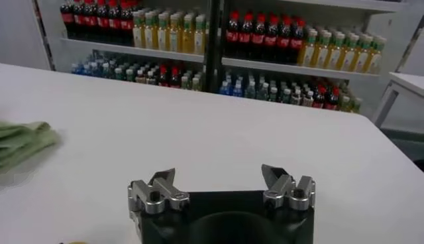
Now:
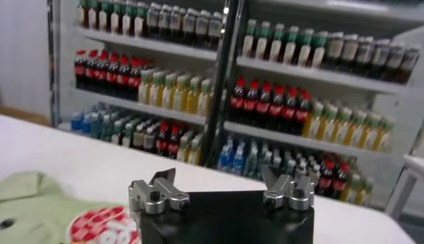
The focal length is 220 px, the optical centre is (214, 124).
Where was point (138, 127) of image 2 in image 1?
[138, 72]
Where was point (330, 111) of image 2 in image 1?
[324, 37]
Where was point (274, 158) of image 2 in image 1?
[271, 87]
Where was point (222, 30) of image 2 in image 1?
out of view
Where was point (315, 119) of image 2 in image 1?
[309, 46]
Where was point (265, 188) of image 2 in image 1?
[265, 104]
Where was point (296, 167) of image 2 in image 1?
[291, 95]
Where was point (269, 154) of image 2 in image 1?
[266, 84]
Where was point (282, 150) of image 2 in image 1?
[278, 81]
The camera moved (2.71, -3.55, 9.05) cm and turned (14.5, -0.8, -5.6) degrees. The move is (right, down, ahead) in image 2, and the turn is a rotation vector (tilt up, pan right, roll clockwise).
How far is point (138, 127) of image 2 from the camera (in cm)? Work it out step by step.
Match in image 1: (138, 72)
Lens distortion: small
With the camera's turn undone = (138, 72) rotated by (-14.5, 0.8, 5.6) degrees = (146, 122)
Shift in x = 146 − 138 = 8 px, too small to triangulate
Depth ≈ 134.5 cm
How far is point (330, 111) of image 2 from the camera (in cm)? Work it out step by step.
Match in image 1: (324, 37)
Lens distortion: small
With the camera's turn undone = (324, 37) rotated by (-14.5, 0.8, 5.6) degrees = (326, 107)
Shift in x = 326 − 330 = -4 px, too small to triangulate
Depth ≈ 114.5 cm
